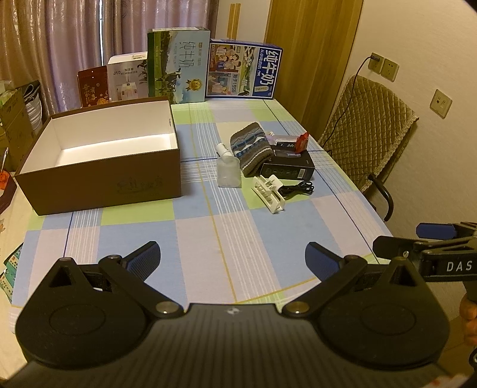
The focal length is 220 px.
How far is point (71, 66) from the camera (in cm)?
111.0
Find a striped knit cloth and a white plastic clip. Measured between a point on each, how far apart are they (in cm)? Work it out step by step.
Striped knit cloth: pixel (249, 144), depth ≈ 53.2 cm
White plastic clip: pixel (265, 187), depth ≈ 42.3 cm
Offset in the image plane ≈ 10.7 cm
Depth offset = 53.2 − 42.3 = 10.9 cm
Total distance = √(offset in the image plane² + depth offset²) = √(10.7² + 10.9²) = 15.3 cm
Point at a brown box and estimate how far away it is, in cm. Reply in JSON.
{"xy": [80, 156], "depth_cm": 48.5}
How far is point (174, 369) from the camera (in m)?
0.036
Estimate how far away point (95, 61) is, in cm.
116.3
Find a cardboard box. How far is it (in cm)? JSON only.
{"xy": [126, 69], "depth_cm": 58.0}
